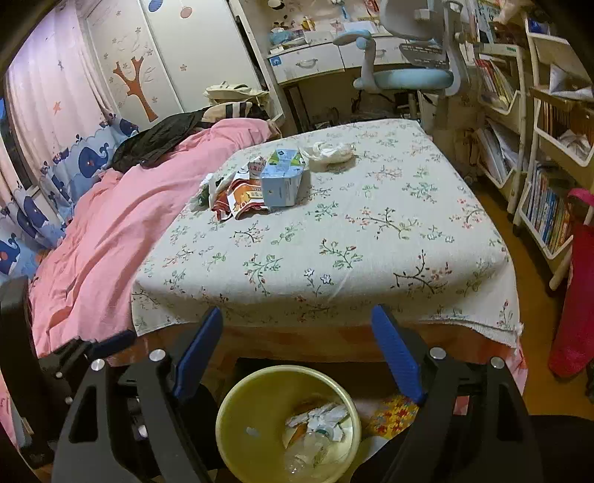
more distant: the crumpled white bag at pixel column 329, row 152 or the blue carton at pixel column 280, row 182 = The crumpled white bag
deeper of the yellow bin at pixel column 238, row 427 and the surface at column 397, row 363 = The yellow bin at pixel column 238, row 427
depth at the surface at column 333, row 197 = 29.8 cm
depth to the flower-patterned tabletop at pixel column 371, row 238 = 22.0 cm
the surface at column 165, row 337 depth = 33.3 cm
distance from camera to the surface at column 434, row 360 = 6.5 cm
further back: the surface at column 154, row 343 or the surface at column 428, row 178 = The surface at column 154, row 343
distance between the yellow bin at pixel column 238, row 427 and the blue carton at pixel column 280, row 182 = 40.5 cm
